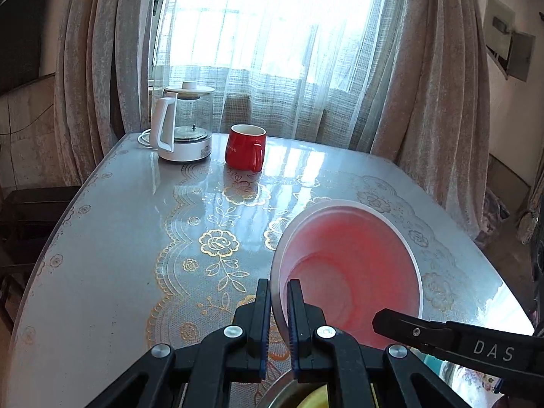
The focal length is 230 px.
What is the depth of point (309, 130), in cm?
100.8
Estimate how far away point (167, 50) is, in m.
0.653
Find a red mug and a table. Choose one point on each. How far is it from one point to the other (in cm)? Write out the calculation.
Red mug: pixel (245, 146), depth ≈ 46.7 cm
Table: pixel (108, 263), depth ≈ 24.8 cm
Gap across the image ≈ 26.5 cm
Depth gap = 46.7 − 24.8 = 21.9 cm
Total distance = √(gap across the image² + depth gap²) = √(26.5² + 21.9²) = 34.4 cm
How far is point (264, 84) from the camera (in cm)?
84.9
